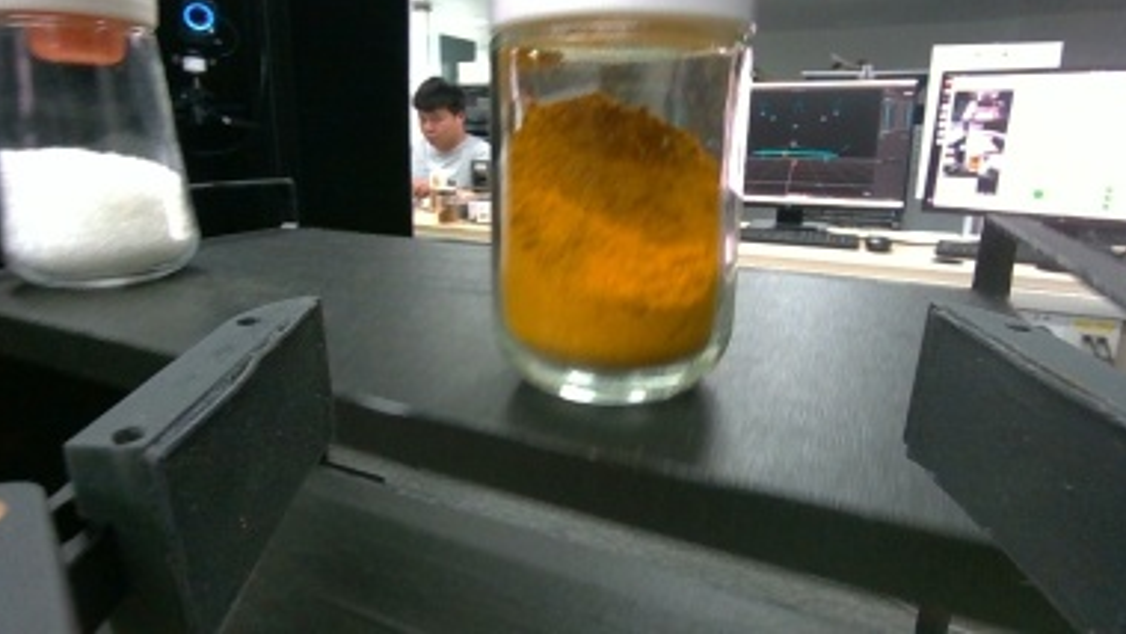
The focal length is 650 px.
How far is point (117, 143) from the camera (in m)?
0.246
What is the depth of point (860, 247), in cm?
149.5
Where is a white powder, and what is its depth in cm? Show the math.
Location: (96, 214)
Edge pixels: (96, 155), (96, 282)
Size in the image = 282 - 155 = 127 px
Physical size: about 4.8 cm
Distance = focal length * physical size / size in the image = 650 * 4.8 / 127 = 24.6 cm
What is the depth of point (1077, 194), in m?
1.367
